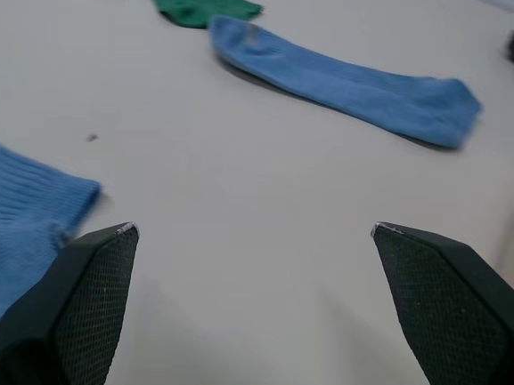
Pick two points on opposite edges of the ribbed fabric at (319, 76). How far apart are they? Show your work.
True size ~ 21.1 cm
Opposite edges: (214, 48), (474, 119)
Size in pixels = sqrt((474 - 214)**2 + (119 - 48)**2) = 270 px
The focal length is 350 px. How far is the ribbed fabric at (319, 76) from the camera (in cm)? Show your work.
Depth = focal length * true size / size in pixels = 350 * 21.1 / 270 = 27.4 cm
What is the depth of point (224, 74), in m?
0.259
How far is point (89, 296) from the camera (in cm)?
6.8
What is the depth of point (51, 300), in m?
0.060
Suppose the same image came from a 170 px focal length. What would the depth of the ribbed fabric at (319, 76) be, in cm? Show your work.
Depth = focal length * true size / size in pixels = 170 * 21.1 / 270 = 13.3 cm
